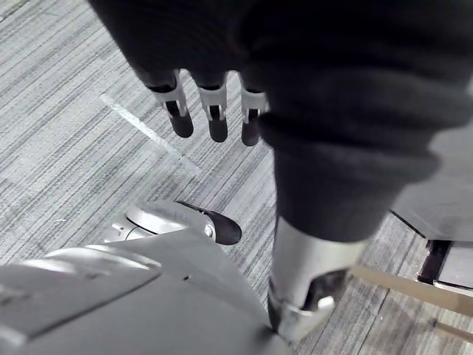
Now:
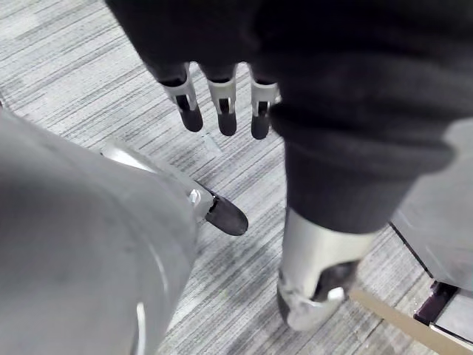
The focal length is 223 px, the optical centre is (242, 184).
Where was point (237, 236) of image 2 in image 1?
[233, 244]
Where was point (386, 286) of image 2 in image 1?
[384, 256]
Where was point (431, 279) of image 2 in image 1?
[425, 239]
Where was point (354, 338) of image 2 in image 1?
[367, 313]
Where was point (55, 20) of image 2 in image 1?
[13, 84]
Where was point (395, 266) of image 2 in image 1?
[387, 235]
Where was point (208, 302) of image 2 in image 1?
hidden
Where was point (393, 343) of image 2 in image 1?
[405, 308]
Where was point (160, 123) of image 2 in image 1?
[136, 156]
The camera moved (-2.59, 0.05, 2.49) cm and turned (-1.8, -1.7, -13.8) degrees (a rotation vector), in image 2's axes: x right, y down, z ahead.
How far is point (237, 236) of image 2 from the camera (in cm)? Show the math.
Same point in image 1: (233, 244)
Lens distortion: small
With the camera's turn undone = (233, 244) rotated by (1.8, 1.7, 13.8) degrees = (227, 233)
Disparity in x = 227 - 237 = -10 px
Pixels from centre = 227 - 242 = -15 px
Depth = (focal length * move right - pixels from centre * move ahead) / disparity = (223 * (-2.59) - (-15) * 2.49) / (-10) = (-577.57 - (-37.35)) / (-10) = -540.22 / (-10) = 54.0 cm
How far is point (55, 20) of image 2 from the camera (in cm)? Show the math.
Same point in image 1: (13, 84)
Lens distortion: small
With the camera's turn undone = (13, 84) rotated by (1.8, 1.7, 13.8) degrees = (53, 28)
Disparity in y = 28 - 20 = 8 px, too small to triangulate
Depth ~ 52.6 cm
